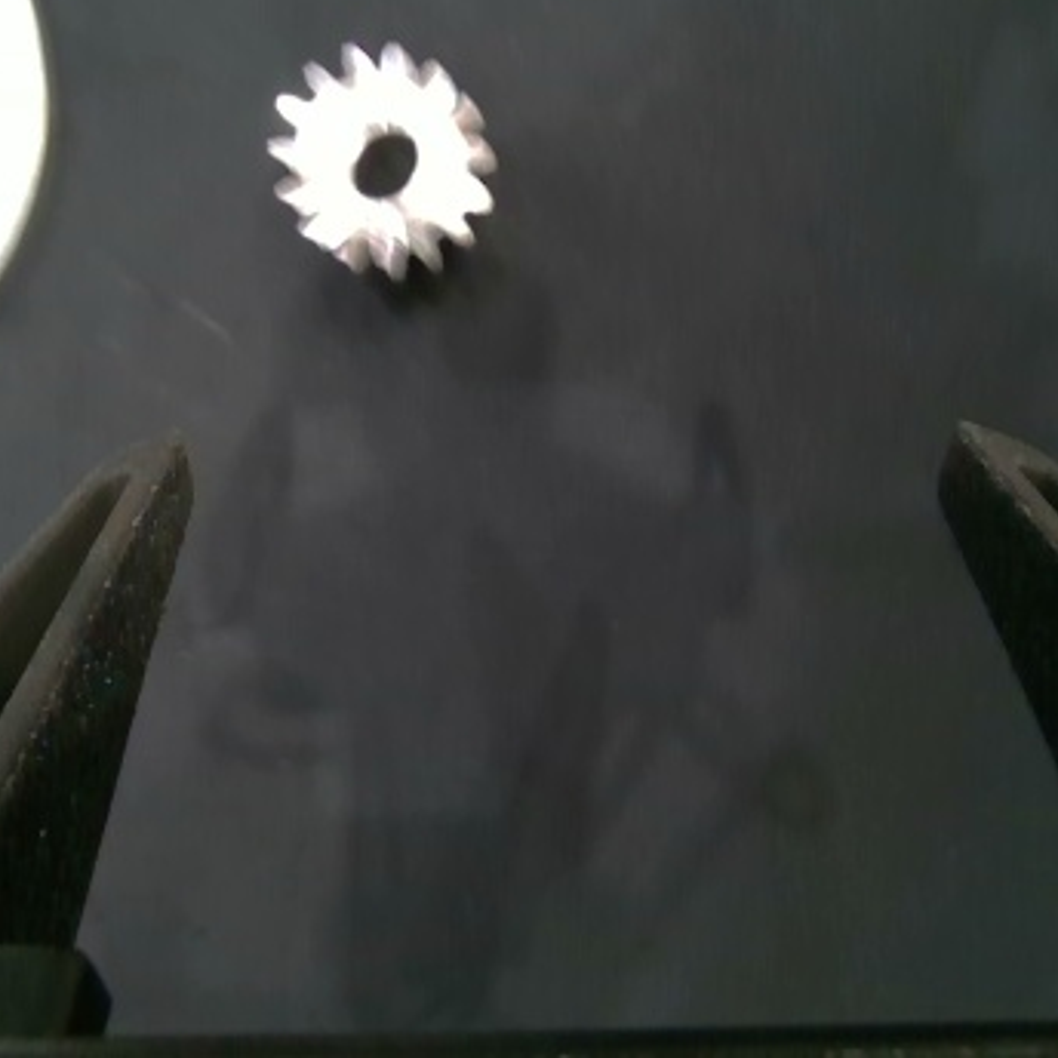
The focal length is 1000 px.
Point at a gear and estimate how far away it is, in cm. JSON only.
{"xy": [392, 103], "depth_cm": 19.6}
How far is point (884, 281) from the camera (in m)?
0.23
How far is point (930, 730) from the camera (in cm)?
25.3
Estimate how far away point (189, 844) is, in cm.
25.1
